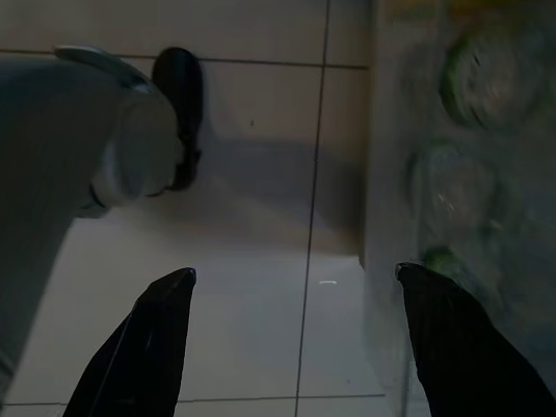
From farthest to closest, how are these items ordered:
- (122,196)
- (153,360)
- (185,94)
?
1. (185,94)
2. (122,196)
3. (153,360)

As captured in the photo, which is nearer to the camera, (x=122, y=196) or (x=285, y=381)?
(x=122, y=196)

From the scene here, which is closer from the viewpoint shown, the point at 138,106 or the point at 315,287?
the point at 138,106

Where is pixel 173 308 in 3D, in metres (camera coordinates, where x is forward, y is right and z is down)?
(0.091, -0.023, 0.022)

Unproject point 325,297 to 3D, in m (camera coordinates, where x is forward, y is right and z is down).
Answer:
(0.697, 0.078, 0.147)

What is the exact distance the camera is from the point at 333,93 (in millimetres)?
610

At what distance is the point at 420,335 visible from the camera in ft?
0.325

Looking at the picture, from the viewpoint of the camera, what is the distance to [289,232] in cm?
65.9

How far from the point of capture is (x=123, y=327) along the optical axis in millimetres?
81

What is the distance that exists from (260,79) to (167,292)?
54.0 cm

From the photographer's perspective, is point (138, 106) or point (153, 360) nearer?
point (153, 360)

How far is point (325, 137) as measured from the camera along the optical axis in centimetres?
62.3

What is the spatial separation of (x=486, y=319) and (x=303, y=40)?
0.565 metres

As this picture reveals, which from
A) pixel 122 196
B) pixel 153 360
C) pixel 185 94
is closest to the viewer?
pixel 153 360

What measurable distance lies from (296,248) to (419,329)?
1.865 feet

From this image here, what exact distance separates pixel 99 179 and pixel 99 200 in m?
0.022

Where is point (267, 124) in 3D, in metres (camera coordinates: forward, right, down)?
(0.609, -0.016, -0.122)

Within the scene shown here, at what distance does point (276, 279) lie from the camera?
0.679m

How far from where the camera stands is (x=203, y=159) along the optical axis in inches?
24.08

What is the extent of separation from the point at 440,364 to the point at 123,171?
217 millimetres

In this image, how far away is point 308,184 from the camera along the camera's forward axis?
638 millimetres

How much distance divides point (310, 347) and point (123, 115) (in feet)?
1.893

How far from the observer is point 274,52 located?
588 mm
